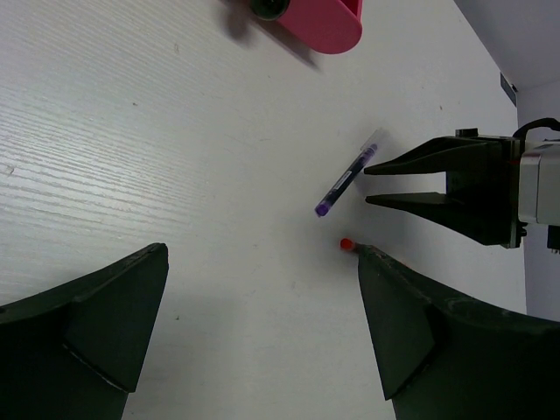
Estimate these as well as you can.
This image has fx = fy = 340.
Query: Tell me the distance between the camera and the point at (x=26, y=171).
[A] 16.8 centimetres [B] 7.0 centimetres [C] 10.8 centimetres
Result: A
Query: Guess how far the point at (x=489, y=251) is from the lens.
[A] 57.3 centimetres [B] 39.4 centimetres
Result: A
Query: Depth estimate for the point at (x=103, y=107), please.
[A] 33.2 centimetres [B] 19.4 centimetres
Result: B
Query: Depth reading at the point at (x=196, y=145)?
[A] 7.5 centimetres [B] 13.2 centimetres [C] 23.1 centimetres [D] 4.3 centimetres
Result: C
